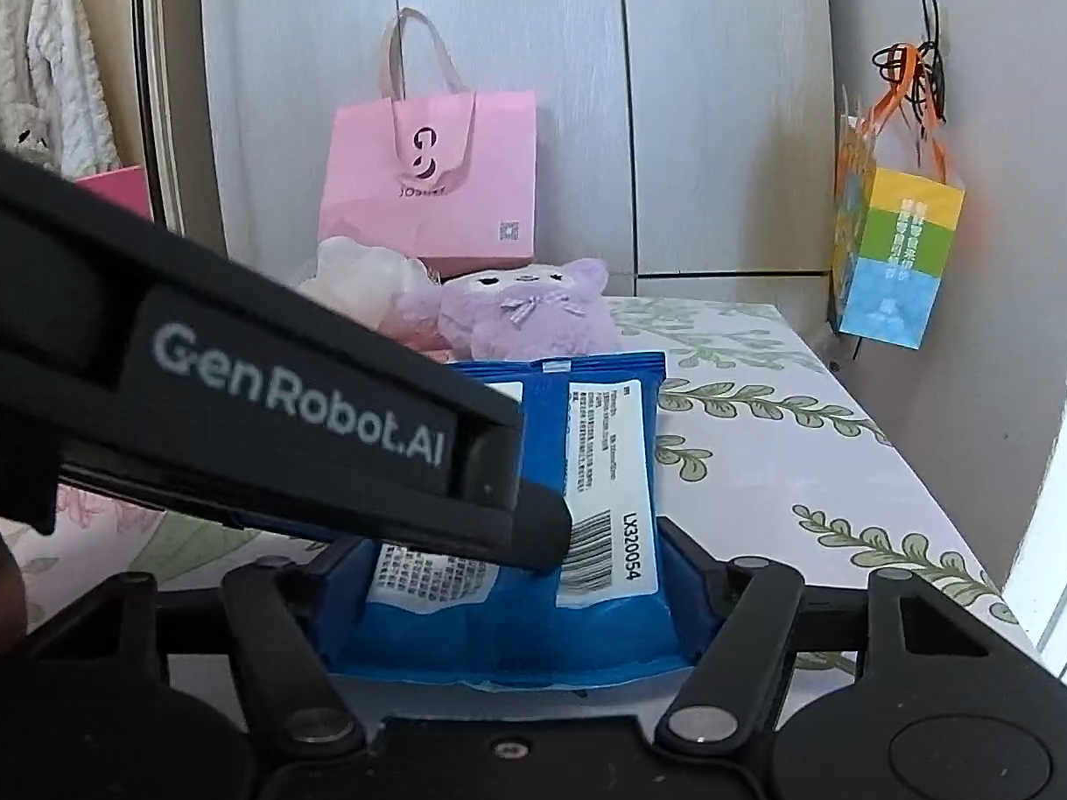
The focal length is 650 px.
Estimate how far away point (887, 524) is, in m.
0.165
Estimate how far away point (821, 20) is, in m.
0.842
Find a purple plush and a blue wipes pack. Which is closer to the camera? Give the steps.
Purple plush: pixel (534, 312), depth ≈ 25.5 cm
Blue wipes pack: pixel (437, 616), depth ≈ 11.8 cm
Depths: 11.8 < 25.5
Closer to the camera: blue wipes pack
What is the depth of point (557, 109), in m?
0.941
